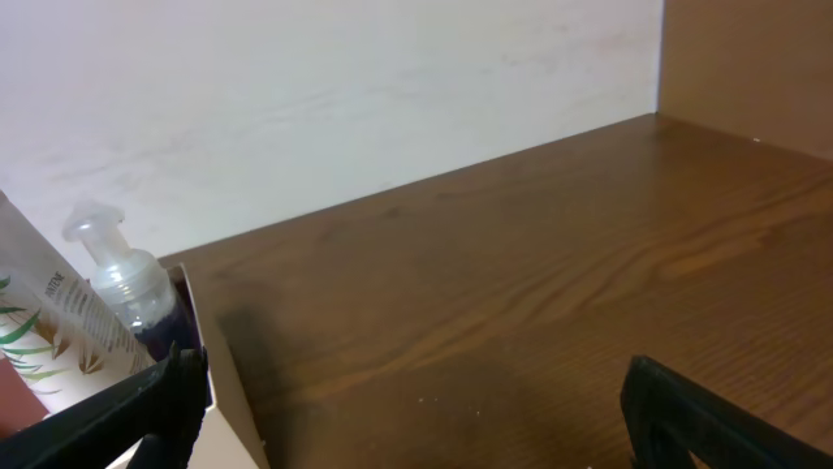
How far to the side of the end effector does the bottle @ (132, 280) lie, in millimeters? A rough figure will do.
It's 192 millimeters left.
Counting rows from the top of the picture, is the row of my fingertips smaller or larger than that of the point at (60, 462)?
The row number is smaller for the fingertips.
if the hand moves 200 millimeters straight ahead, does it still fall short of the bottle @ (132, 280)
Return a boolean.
false
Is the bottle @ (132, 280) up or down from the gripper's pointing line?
Go down.
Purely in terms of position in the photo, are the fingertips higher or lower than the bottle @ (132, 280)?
In the photo, the fingertips appear lower than the bottle @ (132, 280).
